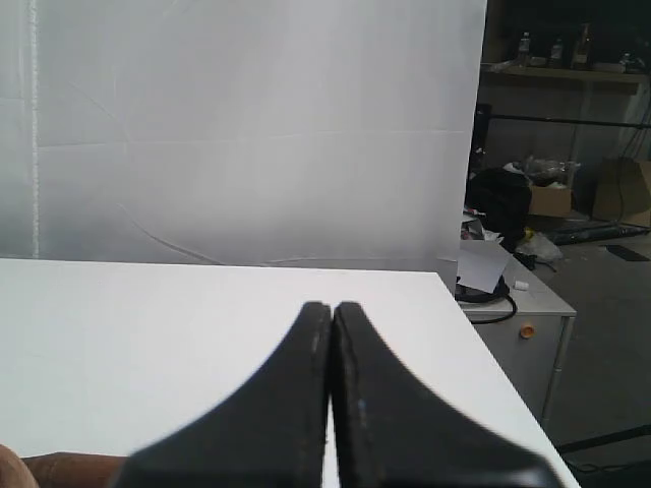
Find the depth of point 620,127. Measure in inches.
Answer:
136.5 in
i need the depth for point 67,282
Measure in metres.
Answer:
0.646 m
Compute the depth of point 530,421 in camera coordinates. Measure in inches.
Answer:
18.1 in
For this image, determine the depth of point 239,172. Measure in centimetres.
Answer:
79.1 cm
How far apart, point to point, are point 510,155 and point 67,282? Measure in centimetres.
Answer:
329.8 cm
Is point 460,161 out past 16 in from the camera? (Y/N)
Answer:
Y
